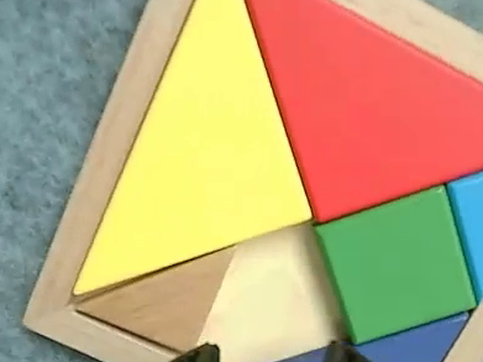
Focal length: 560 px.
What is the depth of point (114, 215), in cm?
14.4
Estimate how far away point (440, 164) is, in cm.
13.9
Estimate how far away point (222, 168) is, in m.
0.139
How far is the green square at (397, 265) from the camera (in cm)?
14.1
